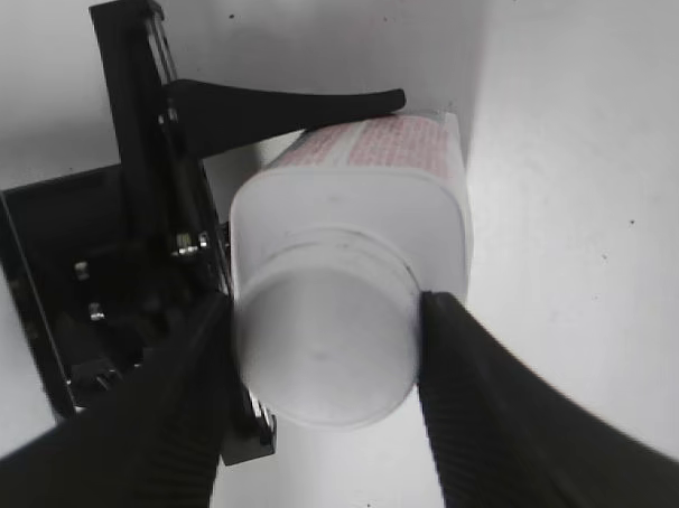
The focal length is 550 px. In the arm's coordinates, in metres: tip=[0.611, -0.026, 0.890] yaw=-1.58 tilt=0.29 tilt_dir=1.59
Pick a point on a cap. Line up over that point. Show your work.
Cap: pixel (326, 346)
Going straight down, the gripper lands at: (328, 334)
Gap right in the picture ≈ 0.004 m
Gap up in the picture ≈ 0.008 m, ignoring height (the point only appears below the landing spot because of the viewpoint)
Picture right, in the arm's axes = (cos(yaw), sin(yaw)) = (cos(-1.58), sin(-1.58)) = (-0.009, -1.000)
Picture up, in the arm's axes = (-sin(yaw), cos(yaw)) = (1.000, -0.009)
Move = gap right · picture right + gap up · picture up = 0.004 · (-0.009, -1.000) + 0.008 · (1.000, -0.009) = (0.008, -0.004) m
New position = tip + move = (0.611, -0.026) + (0.008, -0.004) = (0.619, -0.030) m
Length of the move = √(0.008² + (-0.004)²) = 0.009 m
Lined up before the move (within 0.02 m)? 0.009 < 0.02, so yes
